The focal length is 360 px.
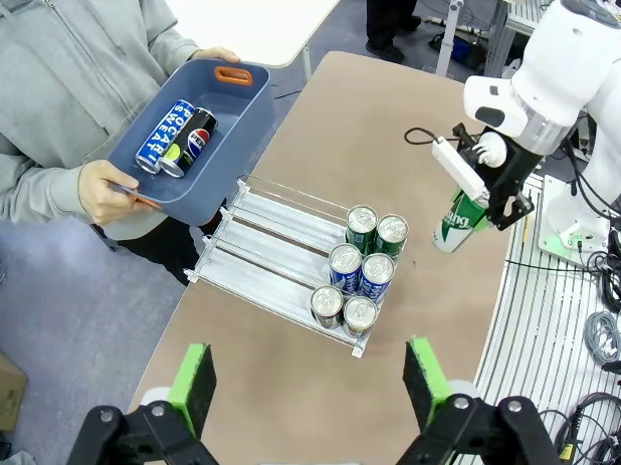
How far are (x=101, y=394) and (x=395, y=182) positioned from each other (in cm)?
163.0

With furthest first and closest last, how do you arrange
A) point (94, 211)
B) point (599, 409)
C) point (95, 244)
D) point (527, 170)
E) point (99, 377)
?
point (95, 244), point (99, 377), point (599, 409), point (94, 211), point (527, 170)

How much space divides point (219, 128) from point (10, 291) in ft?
6.981

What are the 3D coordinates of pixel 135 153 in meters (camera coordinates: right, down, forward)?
(-0.298, -0.135, 0.556)

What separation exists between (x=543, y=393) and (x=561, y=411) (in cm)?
7.6

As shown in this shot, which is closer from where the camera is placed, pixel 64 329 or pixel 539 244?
pixel 539 244

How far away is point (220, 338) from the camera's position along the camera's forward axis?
0.667 metres

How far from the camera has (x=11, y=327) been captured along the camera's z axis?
1.598m

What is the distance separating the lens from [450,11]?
1415mm

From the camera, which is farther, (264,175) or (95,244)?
(95,244)

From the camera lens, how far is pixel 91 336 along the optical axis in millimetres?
1565

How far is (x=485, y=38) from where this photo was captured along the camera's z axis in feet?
7.572

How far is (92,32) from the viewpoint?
1.478ft

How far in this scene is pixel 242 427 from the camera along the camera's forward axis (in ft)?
1.941

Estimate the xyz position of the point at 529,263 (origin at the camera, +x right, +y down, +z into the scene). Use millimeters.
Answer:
(563, 79, 814)

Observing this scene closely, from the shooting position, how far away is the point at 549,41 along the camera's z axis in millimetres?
256

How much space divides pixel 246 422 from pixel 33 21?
2.517 ft

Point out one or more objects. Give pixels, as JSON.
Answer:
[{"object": "blue bin", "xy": [243, 102]}]
